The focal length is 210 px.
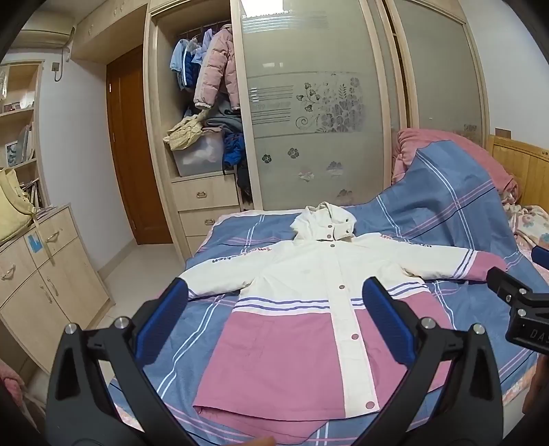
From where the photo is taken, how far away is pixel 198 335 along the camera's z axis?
41.7 cm

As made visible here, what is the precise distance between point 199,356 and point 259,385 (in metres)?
0.147

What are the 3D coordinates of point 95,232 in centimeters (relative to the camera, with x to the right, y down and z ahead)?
(-169.6, 11.5, 145.5)

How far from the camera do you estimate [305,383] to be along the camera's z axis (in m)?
0.287

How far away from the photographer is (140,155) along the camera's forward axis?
1.648m

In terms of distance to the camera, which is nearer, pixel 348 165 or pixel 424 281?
pixel 424 281

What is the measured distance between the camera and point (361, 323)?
0.403 meters

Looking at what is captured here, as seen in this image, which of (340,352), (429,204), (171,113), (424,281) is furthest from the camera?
(171,113)

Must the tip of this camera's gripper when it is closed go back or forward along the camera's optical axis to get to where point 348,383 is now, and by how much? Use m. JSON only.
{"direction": "forward", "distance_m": 0.138}

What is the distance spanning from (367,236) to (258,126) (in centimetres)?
78.3

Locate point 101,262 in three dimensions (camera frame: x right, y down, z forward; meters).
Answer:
(-1.671, 0.415, 1.498)

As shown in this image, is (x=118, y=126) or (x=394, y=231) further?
(x=118, y=126)

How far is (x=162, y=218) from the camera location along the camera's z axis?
1.904 m

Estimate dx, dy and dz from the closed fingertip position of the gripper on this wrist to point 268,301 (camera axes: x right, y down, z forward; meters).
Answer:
(-0.016, 0.168, 0.369)

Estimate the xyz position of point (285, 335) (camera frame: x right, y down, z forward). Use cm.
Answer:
(2.3, 24.6, 40.4)

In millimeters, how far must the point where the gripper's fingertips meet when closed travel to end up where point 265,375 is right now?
309

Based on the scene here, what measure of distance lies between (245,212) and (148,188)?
1.250m

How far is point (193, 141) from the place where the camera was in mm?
1140

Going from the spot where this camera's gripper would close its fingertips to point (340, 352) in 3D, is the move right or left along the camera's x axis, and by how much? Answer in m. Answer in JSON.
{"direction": "right", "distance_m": 0.128}

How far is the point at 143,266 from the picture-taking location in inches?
66.13

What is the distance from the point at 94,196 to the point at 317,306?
2.105 meters

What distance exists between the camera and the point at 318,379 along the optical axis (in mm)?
289

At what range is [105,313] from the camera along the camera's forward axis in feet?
3.506

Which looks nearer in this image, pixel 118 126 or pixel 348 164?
pixel 348 164

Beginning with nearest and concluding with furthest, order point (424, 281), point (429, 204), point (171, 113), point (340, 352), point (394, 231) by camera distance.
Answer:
1. point (340, 352)
2. point (424, 281)
3. point (429, 204)
4. point (394, 231)
5. point (171, 113)

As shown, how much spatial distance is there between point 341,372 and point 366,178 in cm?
108.7

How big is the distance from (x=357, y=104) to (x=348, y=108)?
0.060 m
